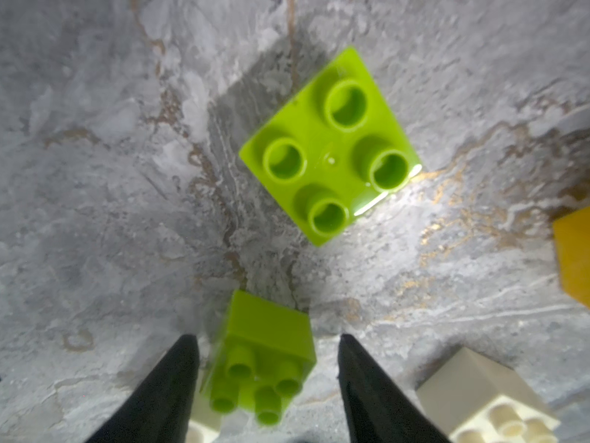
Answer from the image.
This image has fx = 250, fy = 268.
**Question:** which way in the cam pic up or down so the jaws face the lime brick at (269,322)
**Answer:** Up

